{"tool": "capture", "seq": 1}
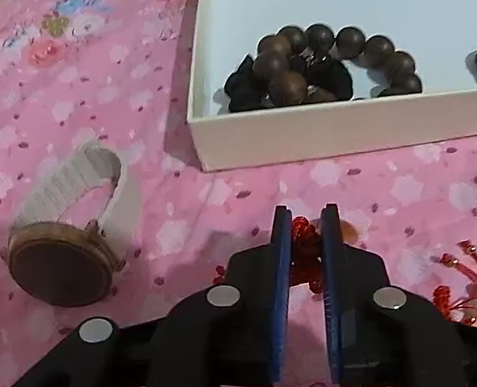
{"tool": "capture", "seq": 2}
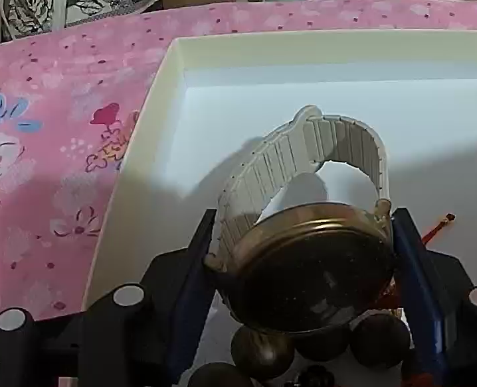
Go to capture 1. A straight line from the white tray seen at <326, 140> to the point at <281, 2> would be 173 millimeters long.
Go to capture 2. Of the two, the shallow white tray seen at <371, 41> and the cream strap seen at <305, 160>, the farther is the shallow white tray.
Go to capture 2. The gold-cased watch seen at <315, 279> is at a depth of 99 millimeters.
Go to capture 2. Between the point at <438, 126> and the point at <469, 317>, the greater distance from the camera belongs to the point at <438, 126>.
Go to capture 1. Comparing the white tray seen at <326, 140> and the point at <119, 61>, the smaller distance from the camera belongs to the white tray seen at <326, 140>.
